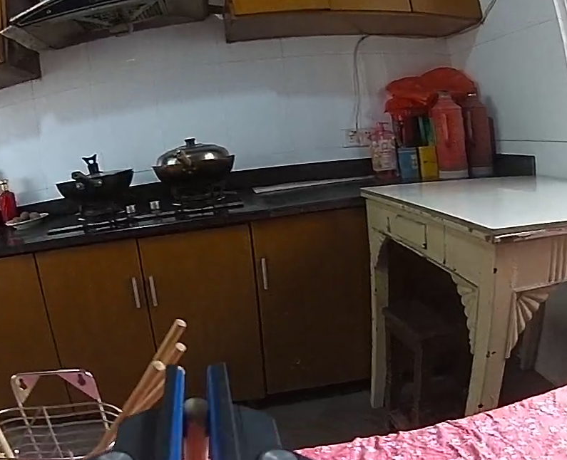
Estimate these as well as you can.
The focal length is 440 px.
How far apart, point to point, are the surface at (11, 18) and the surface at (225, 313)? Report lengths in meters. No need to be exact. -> About 1.48 m
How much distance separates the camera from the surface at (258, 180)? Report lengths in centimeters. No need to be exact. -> About 196 cm
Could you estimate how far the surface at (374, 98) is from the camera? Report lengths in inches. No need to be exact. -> About 79 in
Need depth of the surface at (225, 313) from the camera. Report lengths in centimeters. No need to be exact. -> About 146 cm
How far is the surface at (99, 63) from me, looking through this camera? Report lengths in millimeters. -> About 1769 mm
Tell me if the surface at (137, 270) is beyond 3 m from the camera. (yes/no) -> No
